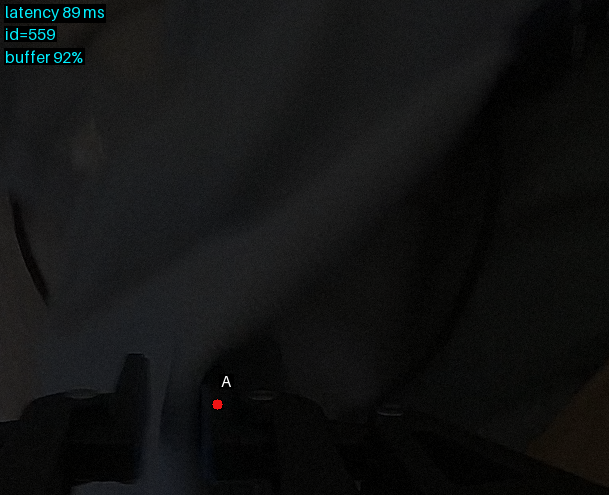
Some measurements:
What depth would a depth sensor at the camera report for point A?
roughly 10.8 cm
